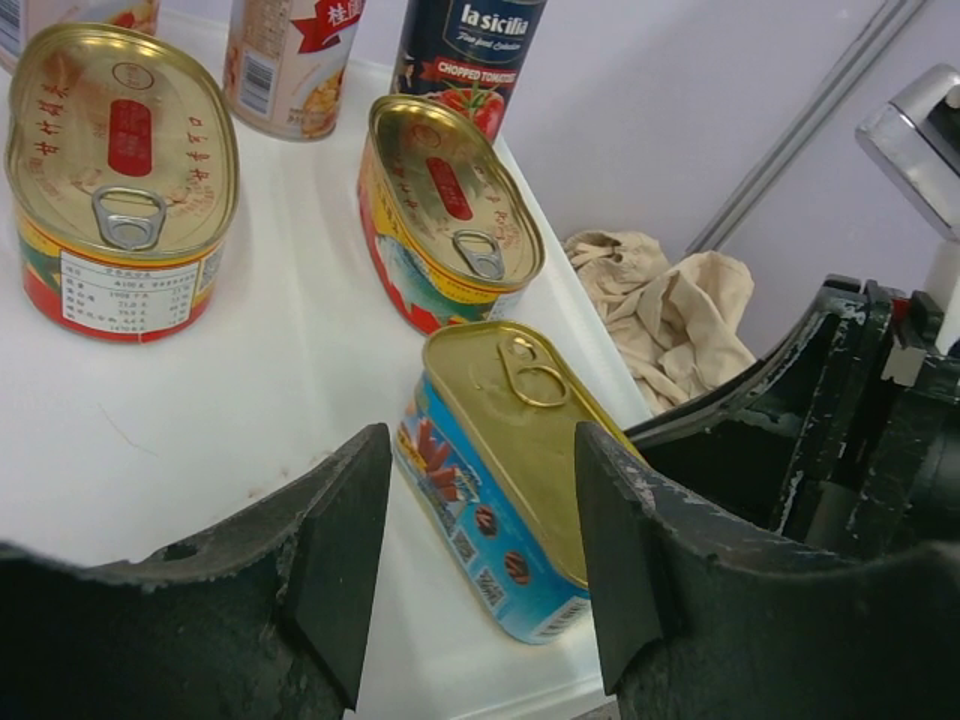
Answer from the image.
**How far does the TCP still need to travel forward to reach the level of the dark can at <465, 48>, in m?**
Looks like 0.247 meters.

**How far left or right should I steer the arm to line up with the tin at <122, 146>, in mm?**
My estimate is 131 millimeters left.

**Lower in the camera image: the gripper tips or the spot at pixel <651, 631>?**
The spot at pixel <651, 631> is lower in the camera image.

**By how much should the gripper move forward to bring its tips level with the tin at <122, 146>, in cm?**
Roughly 11.5 centimeters ahead of the tips.

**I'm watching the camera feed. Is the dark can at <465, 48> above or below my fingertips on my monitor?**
In the image, the dark can at <465, 48> is above the fingertips.

